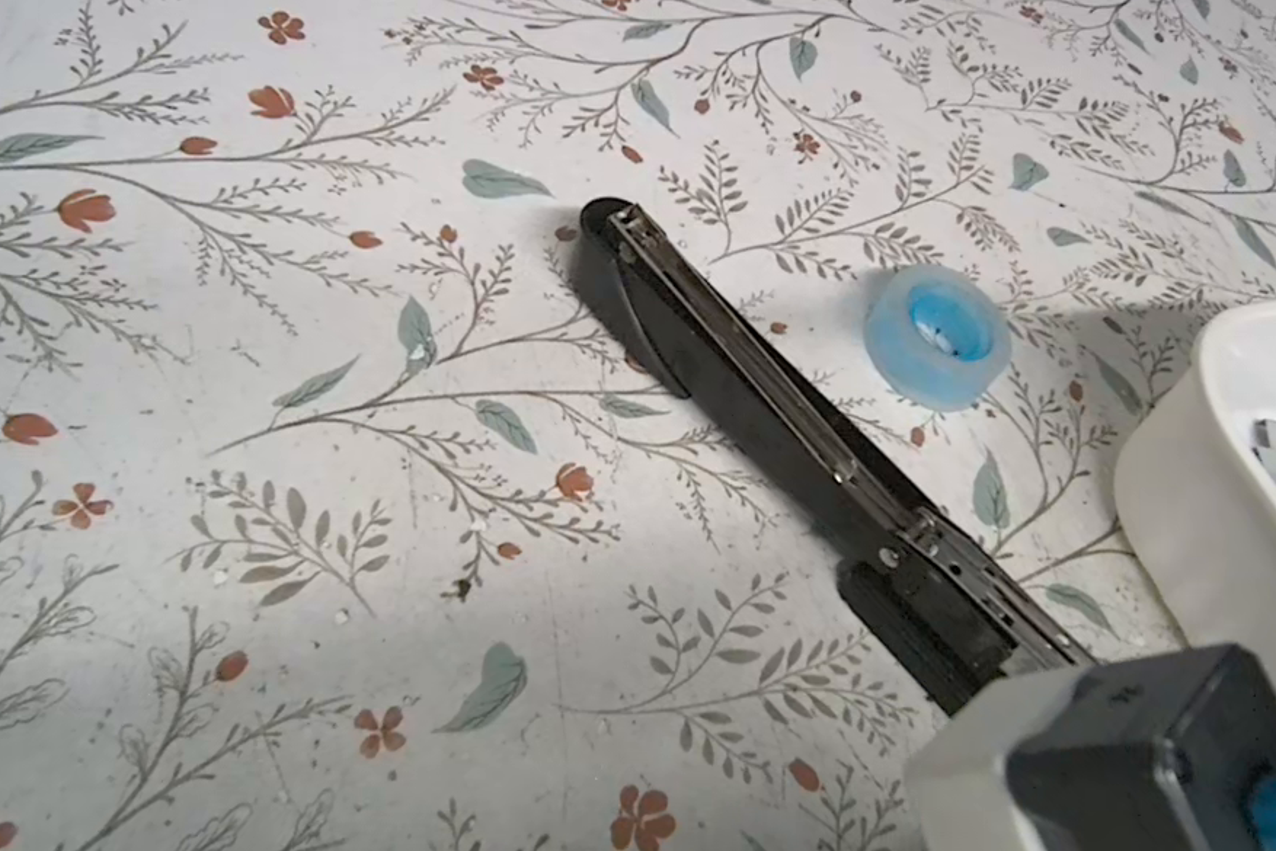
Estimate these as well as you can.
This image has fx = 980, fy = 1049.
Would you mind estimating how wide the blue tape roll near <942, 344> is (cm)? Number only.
5.0
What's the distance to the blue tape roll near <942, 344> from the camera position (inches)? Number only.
14.8
